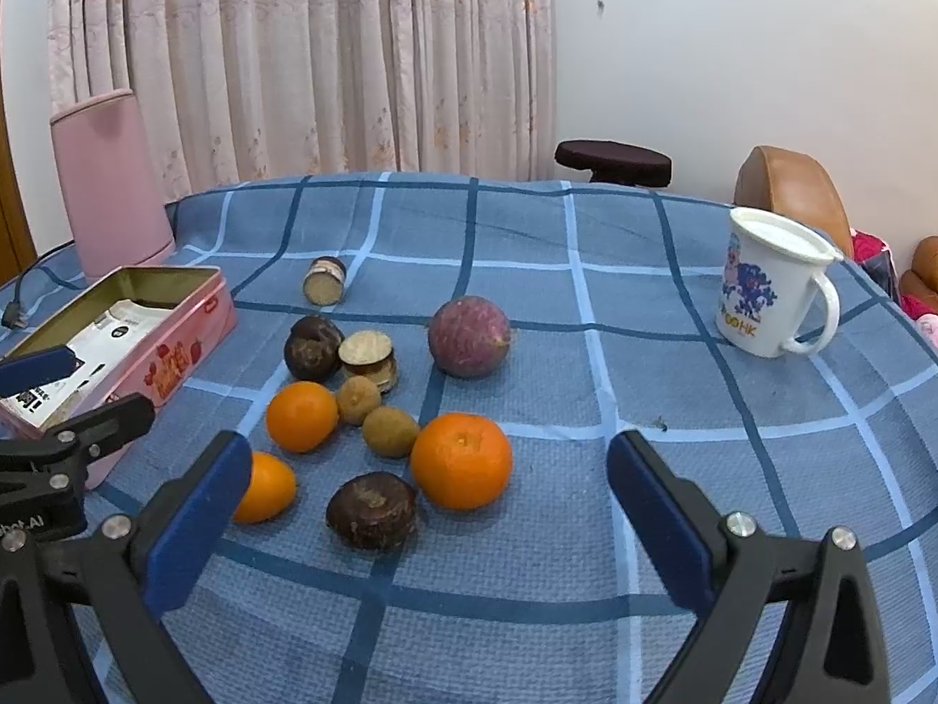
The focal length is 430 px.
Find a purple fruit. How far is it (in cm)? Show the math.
Pixel: (469, 331)
Opposite edges: (428, 336), (510, 336)
Span in pixels = 510 - 428 = 82 px
Actual span ≈ 4.9 cm
Distance from the camera = focal length * actual span / span in pixels = 430 * 4.9 / 82 = 25.7 cm
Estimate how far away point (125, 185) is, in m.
0.40
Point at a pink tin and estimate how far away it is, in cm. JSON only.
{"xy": [196, 322], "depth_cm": 28.2}
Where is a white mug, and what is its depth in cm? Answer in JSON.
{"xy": [776, 262], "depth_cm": 22.6}
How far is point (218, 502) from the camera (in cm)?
8.4
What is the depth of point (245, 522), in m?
0.17
